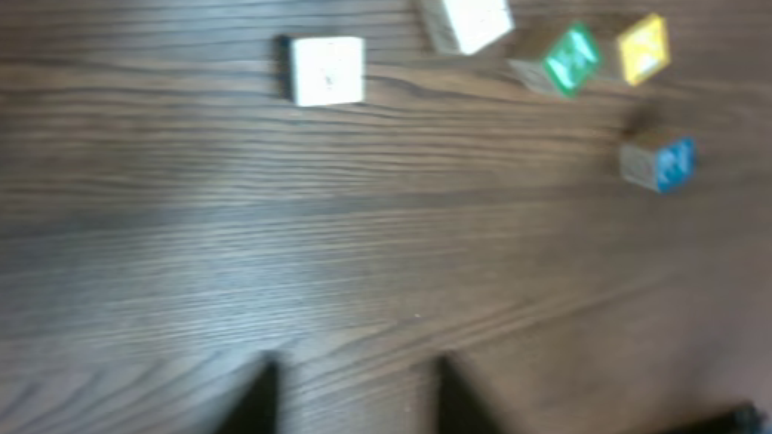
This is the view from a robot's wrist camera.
Q1. remaining fingertip advance to the teal-sided cube at <657, 154>?
A1. The teal-sided cube at <657, 154> is 0.223 metres ahead.

Q2. Gripper-to-whitish block at <466, 11> alignment offset, please.
A2. The move is 0.055 metres right and 0.055 metres up.

Q3. In the approach direction, what's the distance between the fingertips and the whitish block at <466, 11>?
A3. Roughly 0.172 metres.

Q4. Checking alignment with the teal-sided cube at <657, 154>: does the arm go left or right?
A4. From what I can see, right.

